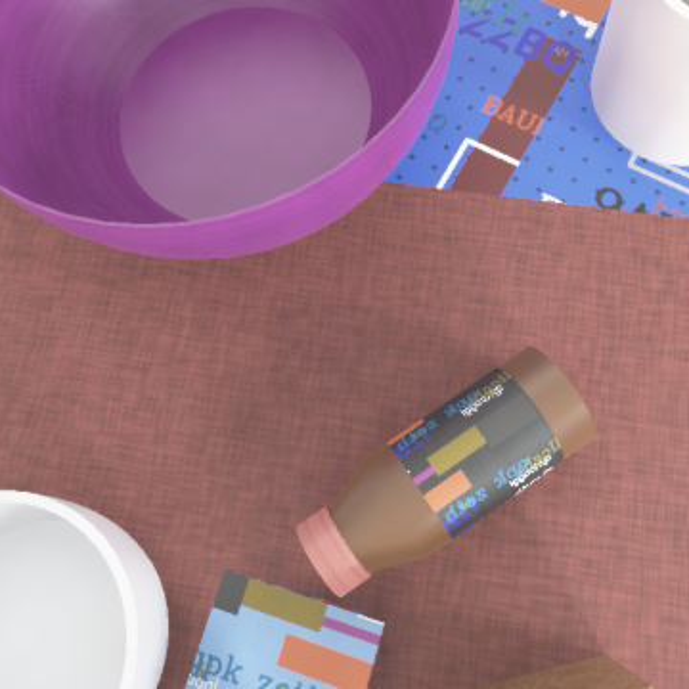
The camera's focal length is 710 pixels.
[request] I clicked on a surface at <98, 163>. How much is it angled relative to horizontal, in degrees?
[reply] roughly 45°
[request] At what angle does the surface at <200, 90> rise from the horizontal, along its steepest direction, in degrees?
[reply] roughly 0°
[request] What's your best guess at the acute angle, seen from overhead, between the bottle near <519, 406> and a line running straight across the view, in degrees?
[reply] roughly 33°
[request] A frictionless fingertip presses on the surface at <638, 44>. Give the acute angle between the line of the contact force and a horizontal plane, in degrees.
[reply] roughly 1°
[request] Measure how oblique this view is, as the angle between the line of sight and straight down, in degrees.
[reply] roughly 18°
